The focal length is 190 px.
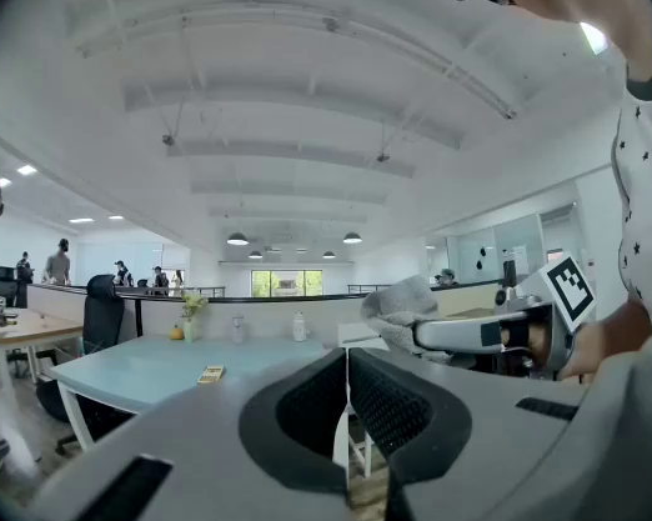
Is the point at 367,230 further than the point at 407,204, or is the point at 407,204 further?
the point at 367,230

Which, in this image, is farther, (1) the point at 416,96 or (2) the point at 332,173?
(2) the point at 332,173

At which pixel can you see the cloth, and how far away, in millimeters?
[397, 302], 178 millimeters

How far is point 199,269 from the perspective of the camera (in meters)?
5.464

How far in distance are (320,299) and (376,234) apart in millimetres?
5248

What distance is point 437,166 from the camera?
3369 millimetres

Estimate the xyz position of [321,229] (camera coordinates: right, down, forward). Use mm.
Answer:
(-167, -1149, 6871)

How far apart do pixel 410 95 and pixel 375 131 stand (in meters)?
0.922

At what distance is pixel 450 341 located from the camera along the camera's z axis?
137mm

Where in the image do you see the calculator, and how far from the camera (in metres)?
(210, 375), 0.601 metres

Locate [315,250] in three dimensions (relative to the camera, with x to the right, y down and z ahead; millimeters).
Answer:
(-378, -353, 6648)

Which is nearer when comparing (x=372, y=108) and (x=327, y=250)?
(x=372, y=108)

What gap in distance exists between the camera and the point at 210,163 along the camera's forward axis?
3564 millimetres

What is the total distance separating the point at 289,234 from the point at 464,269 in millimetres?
5869

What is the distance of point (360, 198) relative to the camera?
5.272 meters

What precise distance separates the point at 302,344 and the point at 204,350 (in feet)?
1.821

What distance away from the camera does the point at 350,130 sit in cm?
292.4

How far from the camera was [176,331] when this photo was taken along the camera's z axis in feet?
3.301

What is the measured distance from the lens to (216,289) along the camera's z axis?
6290 mm
